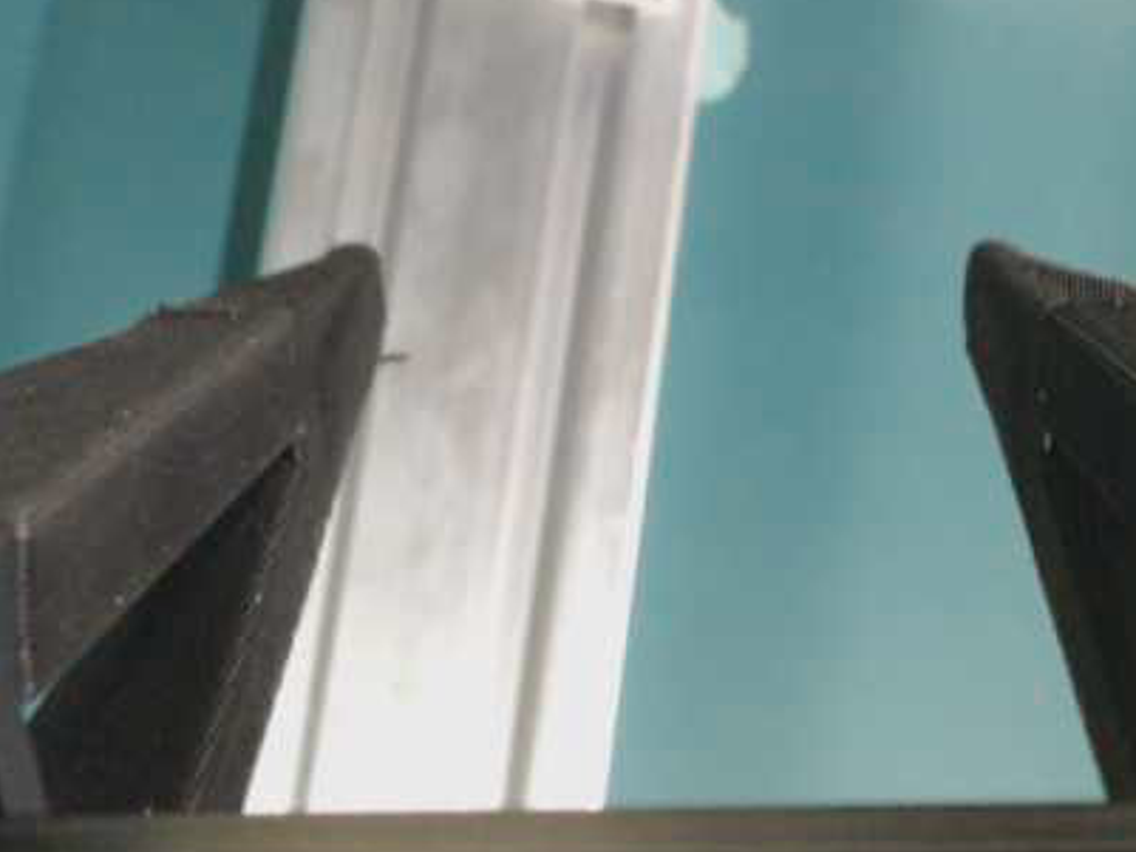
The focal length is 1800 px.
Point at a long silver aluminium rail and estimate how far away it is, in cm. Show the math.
Pixel: (488, 128)
Edge pixels: (282, 152), (681, 204)
Span in pixels = √((681 - 282)² + (204 - 152)²) = 402 px
Actual span ≈ 6.0 cm
Depth = focal length · actual span / span in pixels = 1800 · 6.0 / 402 = 26.9 cm
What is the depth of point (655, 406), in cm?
28.9
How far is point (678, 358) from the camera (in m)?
0.291
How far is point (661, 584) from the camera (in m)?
0.285
